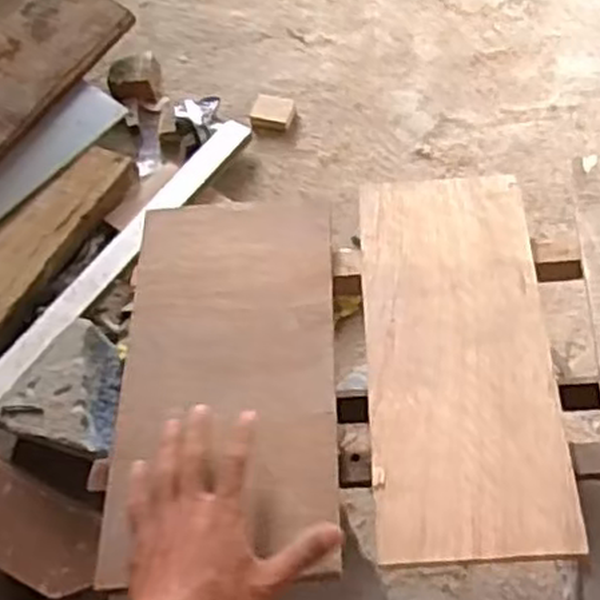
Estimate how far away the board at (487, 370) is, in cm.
67.7
